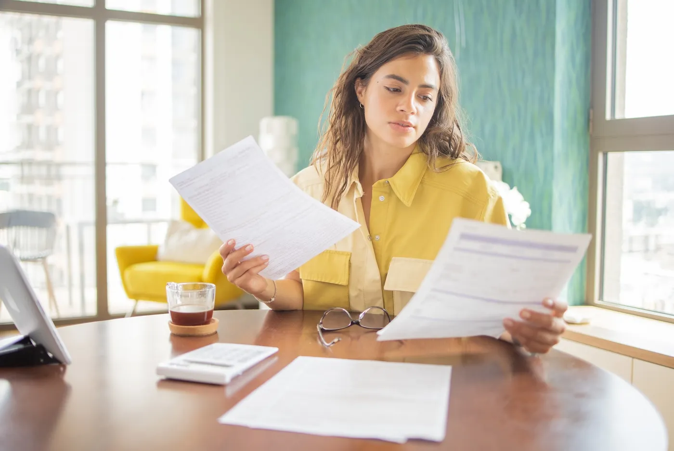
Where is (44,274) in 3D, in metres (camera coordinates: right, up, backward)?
(-2.27, -0.38, -4.81)

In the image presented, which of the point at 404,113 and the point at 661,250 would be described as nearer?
the point at 404,113

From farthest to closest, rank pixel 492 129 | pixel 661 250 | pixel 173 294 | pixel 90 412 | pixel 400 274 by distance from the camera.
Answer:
pixel 492 129 > pixel 661 250 > pixel 400 274 > pixel 173 294 > pixel 90 412

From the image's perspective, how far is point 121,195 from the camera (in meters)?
5.05

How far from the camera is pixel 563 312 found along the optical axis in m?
1.10

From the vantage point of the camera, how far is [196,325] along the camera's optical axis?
4.33 feet

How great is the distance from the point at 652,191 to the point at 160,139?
12.5 ft

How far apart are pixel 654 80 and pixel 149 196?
3.88 meters

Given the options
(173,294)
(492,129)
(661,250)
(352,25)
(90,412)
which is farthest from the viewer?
(352,25)

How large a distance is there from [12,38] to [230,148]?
4219 mm

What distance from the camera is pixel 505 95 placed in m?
2.98

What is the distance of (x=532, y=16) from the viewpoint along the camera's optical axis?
283 centimetres

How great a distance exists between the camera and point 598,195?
2.83m

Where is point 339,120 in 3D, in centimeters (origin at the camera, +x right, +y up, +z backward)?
(1, 32, -188)

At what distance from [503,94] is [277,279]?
1889mm

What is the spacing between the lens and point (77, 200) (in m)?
4.89

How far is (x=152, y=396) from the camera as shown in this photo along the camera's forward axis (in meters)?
0.95

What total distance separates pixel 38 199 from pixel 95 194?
0.41m

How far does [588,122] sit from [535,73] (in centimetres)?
33

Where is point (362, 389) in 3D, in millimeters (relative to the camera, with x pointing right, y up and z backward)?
(39, -251, -947)

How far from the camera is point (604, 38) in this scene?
277cm

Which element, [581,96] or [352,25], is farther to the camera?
[352,25]

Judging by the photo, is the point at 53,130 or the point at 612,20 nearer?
the point at 612,20
